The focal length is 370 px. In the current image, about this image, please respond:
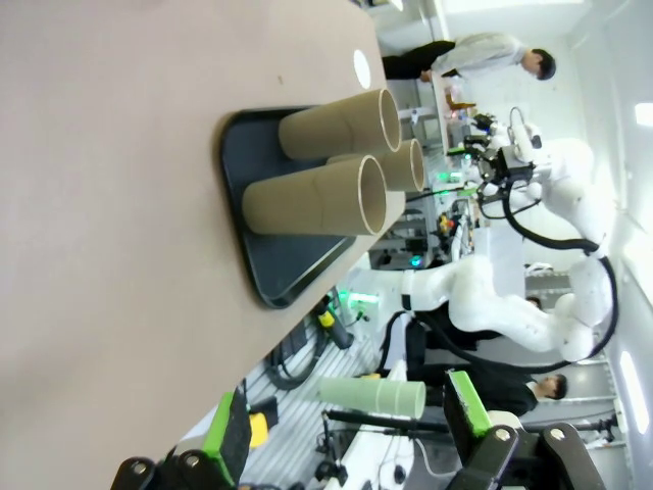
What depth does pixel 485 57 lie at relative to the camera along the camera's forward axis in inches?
77.06

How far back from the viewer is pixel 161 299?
0.331m

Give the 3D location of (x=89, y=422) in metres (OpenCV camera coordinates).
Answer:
(-0.198, 0.145, 0.245)

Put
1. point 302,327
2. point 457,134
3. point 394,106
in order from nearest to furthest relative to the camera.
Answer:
point 394,106 < point 302,327 < point 457,134

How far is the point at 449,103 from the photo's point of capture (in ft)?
7.381

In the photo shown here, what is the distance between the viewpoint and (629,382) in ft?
8.758

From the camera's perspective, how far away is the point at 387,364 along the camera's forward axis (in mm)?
1229

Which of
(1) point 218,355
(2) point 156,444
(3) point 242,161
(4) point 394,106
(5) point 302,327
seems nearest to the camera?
(2) point 156,444

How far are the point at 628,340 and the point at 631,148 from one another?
2.010 m

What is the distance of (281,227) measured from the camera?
1.395 feet

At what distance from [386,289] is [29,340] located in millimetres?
869

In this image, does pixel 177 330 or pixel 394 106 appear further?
pixel 394 106

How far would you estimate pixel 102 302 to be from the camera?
0.272 m

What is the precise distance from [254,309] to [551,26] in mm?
4693

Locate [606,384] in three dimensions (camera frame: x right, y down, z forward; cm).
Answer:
(291.3, 138.1, 286.6)

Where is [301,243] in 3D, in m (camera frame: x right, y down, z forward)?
(-0.035, -0.011, 0.558)

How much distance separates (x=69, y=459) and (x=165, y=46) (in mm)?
404

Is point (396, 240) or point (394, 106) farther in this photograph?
point (396, 240)

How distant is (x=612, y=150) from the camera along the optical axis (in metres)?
3.200

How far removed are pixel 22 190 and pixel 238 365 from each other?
1.007 feet

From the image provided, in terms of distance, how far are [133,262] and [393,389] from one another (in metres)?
0.669

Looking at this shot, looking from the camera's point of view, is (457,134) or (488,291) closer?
(488,291)

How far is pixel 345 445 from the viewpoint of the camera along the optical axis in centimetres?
89.4
